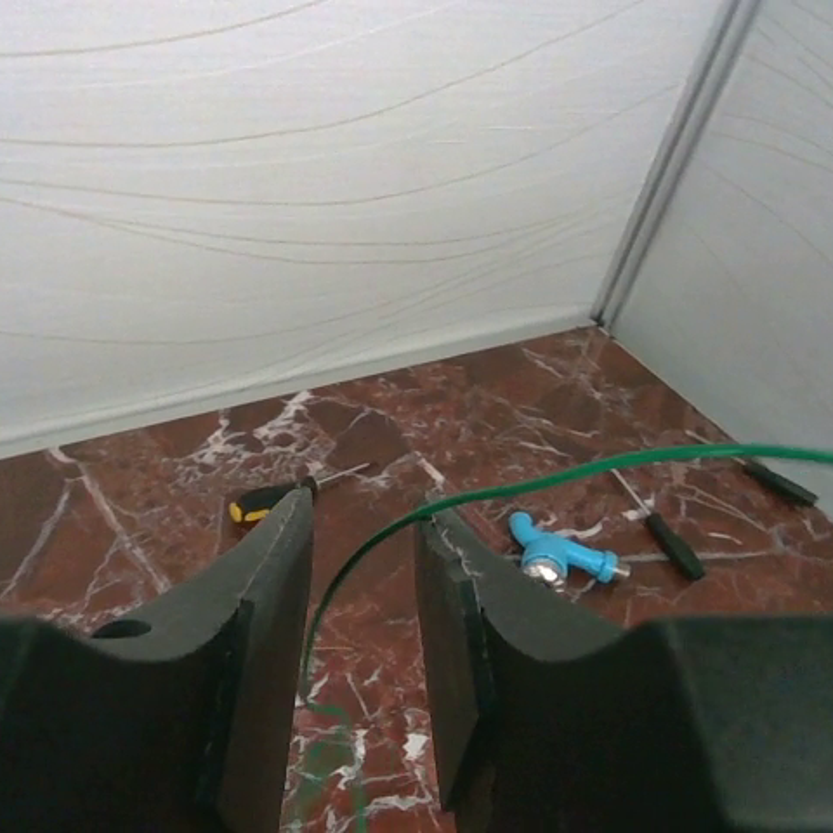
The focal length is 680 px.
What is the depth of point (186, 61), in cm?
49.2
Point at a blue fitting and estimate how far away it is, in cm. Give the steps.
Location: (542, 545)
Edges: (515, 536), (609, 579)
Apparent size = sqrt((609 - 515)^2 + (579 - 536)^2) = 103 px
Actual size ≈ 8.7 cm
Distance from the camera = focal length * actual size / apparent size = 680 * 8.7 / 103 = 57.4 cm
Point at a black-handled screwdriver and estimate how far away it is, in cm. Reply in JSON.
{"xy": [677, 550], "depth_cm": 61.9}
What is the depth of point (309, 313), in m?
0.710
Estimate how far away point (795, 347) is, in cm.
75.9
